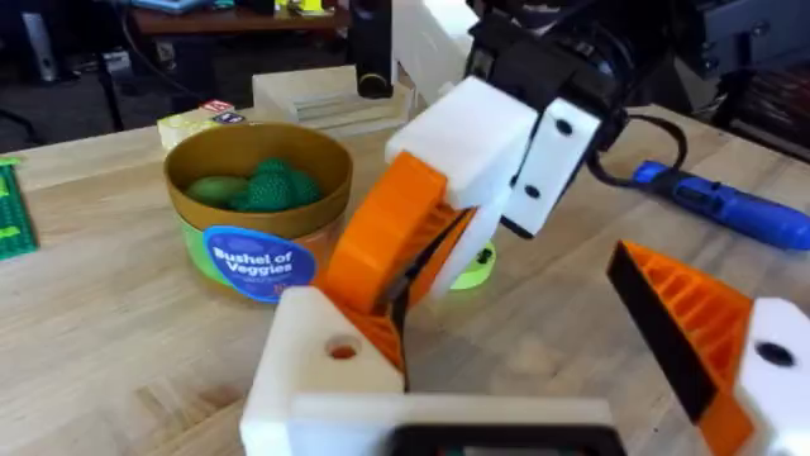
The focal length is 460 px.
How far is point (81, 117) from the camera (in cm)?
214.7
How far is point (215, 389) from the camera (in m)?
0.305
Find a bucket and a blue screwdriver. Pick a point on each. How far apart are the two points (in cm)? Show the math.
Bucket: pixel (257, 251), depth: about 31.6 cm
Blue screwdriver: pixel (757, 217), depth: about 52.7 cm
Gap across the image: about 50.7 cm
Depth gap = 52.7 - 31.6 = 21.1 cm
Total distance = sqrt(gap across the image^2 + depth gap^2) = sqrt(50.7^2 + 21.1^2) = 54.9 cm
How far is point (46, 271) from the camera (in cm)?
36.6
